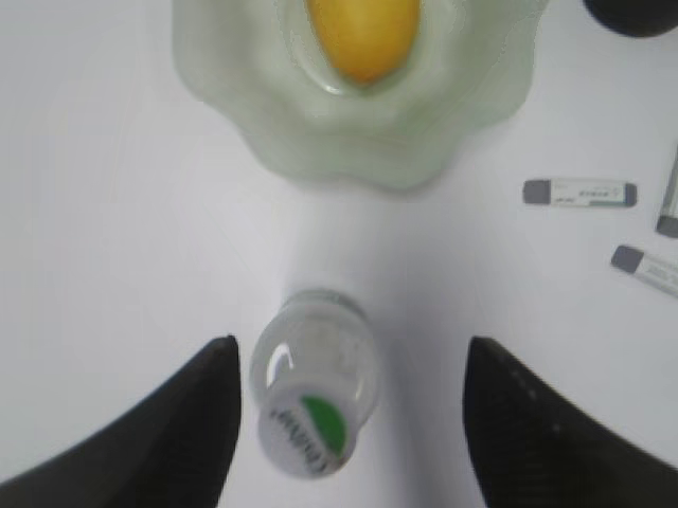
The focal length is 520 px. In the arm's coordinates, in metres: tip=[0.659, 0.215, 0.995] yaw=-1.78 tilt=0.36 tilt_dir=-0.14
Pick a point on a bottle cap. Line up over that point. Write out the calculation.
Bottle cap: at (308, 434)
Going straight down, the gripper lands at: (353, 307)
Offset right in the image ≈ -0.014 m
Offset up in the image ≈ -0.027 m
Image right, in the arm's axes = (cos(yaw), sin(yaw)) = (cos(-1.78), sin(-1.78)) = (-0.208, -0.978)
Image up, in the arm's axes = (-sin(yaw), cos(yaw)) = (0.978, -0.208)
Move = offset right * image right + offset up * image up = -0.014 * (-0.208, -0.978) + (-0.027) * (0.978, -0.208) = (-0.023, 0.019) m
Target = tip + move = (0.659, 0.215) + (-0.023, 0.019) = (0.636, 0.234) m
Length of the move = sqrt((-0.023)^2 + 0.019^2) = 0.030 m
Lined up to begin with (within 0.02 m)? 0.030 >= 0.02, so no
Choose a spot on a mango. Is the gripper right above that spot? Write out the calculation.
Mango: at (362, 36)
Going straight down, the gripper lands at: (353, 307)
Offset right in the image ≈ 0.004 m
Offset up in the image ≈ 0.141 m
Image right, in the arm's axes = (cos(yaw), sin(yaw)) = (cos(-1.78), sin(-1.78)) = (-0.208, -0.978)
Image up, in the arm's axes = (-sin(yaw), cos(yaw)) = (0.978, -0.208)
Move = offset right * image right + offset up * image up = 0.004 * (-0.208, -0.978) + 0.141 * (0.978, -0.208) = (0.137, -0.033) m
Target = tip + move = (0.659, 0.215) + (0.137, -0.033) = (0.796, 0.182) m
Length of the move = sqrt(0.137^2 + (-0.033)^2) = 0.141 m
Lined up (within 0.02 m)? 0.141 >= 0.02, so no
